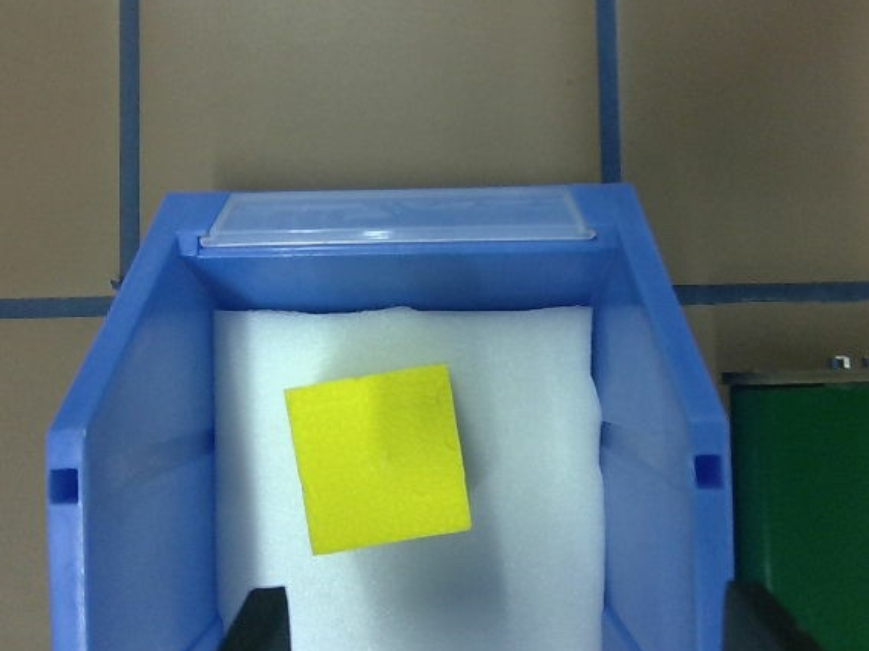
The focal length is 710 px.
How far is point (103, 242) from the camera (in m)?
0.35
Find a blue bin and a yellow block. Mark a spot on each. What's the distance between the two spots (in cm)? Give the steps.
Blue bin: at (129, 444), depth ≈ 24.0 cm
Yellow block: at (377, 452), depth ≈ 25.4 cm
Difference across the image ≈ 8.3 cm
Depth difference = 25.4 − 24.0 = 1.4 cm
Distance = √(difference across the image² + depth difference²) = √(8.3² + 1.4²) = 8.4 cm
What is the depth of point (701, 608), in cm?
20.8
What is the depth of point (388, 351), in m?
0.32
